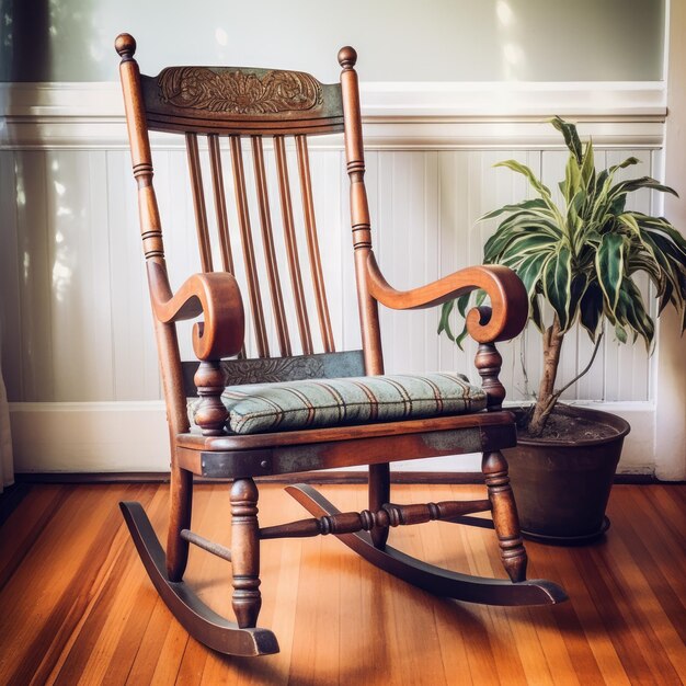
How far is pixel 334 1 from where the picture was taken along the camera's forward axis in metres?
2.11

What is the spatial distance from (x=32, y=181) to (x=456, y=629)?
1.59m

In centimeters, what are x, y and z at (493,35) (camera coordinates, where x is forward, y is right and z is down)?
(212, 40, -81)

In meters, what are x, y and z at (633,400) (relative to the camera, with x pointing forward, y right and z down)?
(2.25, 0.81, 0.16)

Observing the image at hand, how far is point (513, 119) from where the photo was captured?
2146 mm

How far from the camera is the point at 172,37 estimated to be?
6.96 ft

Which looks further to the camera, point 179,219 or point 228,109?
point 179,219

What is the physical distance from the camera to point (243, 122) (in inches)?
65.2

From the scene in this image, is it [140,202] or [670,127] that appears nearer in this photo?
[140,202]

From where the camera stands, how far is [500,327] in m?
1.34

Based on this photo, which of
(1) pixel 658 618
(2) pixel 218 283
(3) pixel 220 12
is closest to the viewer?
(2) pixel 218 283

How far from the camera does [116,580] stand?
165cm

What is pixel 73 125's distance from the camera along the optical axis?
215 centimetres

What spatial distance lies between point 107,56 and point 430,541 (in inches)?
58.8

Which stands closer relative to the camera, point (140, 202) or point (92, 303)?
point (140, 202)

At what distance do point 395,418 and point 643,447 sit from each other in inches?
47.1

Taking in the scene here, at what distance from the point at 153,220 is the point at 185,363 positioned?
28 centimetres

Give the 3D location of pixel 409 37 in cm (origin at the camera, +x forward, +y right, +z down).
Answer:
(212, 17, -80)

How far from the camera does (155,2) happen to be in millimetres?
2111

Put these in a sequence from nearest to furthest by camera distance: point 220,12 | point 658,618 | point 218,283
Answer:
point 218,283 → point 658,618 → point 220,12

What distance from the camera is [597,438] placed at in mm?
1781

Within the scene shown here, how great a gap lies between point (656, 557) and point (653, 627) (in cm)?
33

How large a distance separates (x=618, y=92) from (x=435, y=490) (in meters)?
1.16
